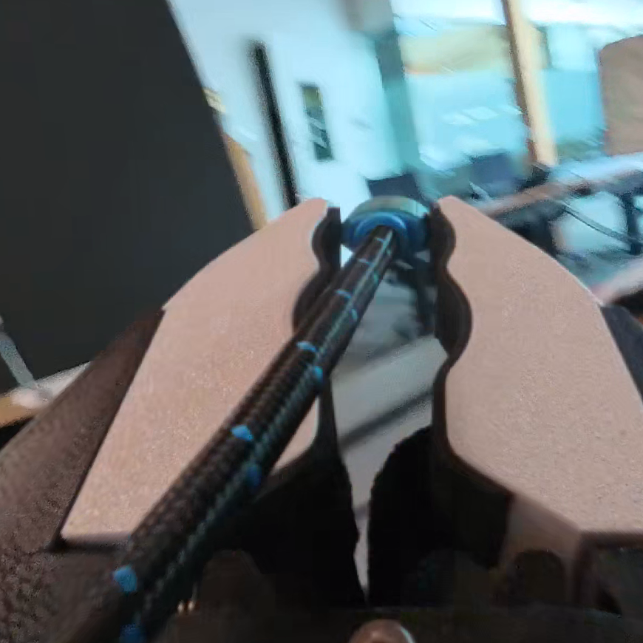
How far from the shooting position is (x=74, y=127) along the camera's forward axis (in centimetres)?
59.5

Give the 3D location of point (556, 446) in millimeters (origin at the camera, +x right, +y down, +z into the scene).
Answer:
(29, 15, 71)

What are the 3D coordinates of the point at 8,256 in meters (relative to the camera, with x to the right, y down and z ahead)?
(-0.268, -0.062, 0.550)

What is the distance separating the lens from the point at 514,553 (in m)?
0.070

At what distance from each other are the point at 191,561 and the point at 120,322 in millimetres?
544

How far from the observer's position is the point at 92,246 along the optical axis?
0.582 metres

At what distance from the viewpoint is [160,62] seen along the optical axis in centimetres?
65.0

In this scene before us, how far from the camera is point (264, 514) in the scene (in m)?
0.072

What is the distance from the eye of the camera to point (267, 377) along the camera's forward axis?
0.083m

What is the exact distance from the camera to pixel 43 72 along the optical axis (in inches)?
23.27

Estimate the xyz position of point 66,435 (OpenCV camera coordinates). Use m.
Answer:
(-0.031, 0.013, 0.079)

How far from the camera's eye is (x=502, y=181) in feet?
14.272

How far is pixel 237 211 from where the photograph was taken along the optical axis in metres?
0.660
